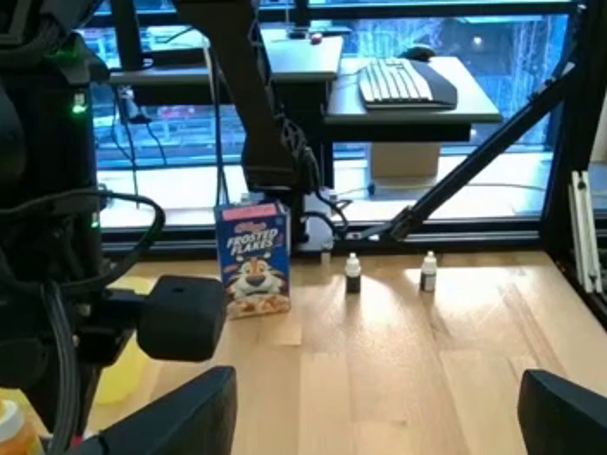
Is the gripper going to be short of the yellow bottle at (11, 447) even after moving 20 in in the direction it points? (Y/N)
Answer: N
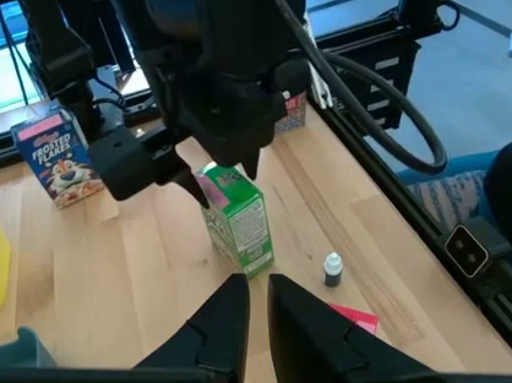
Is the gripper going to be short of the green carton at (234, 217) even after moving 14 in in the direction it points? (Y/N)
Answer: N
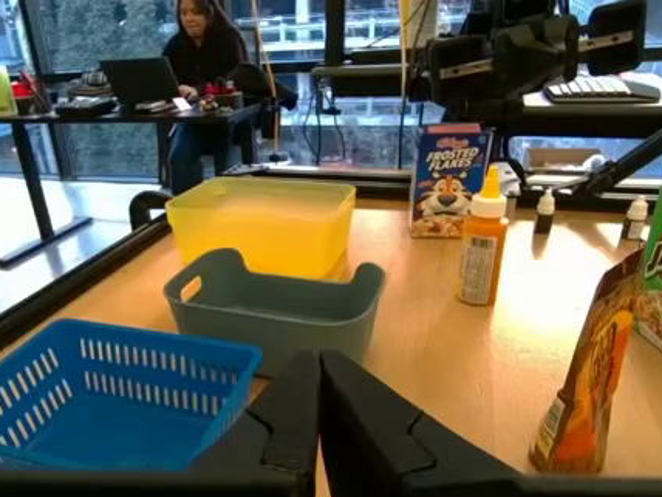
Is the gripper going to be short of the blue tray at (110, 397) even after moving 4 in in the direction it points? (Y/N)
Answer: Y
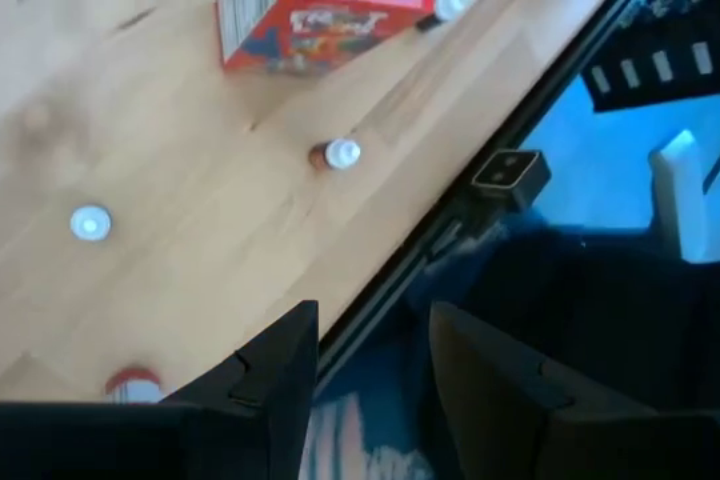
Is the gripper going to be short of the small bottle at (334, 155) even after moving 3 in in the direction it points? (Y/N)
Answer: Y
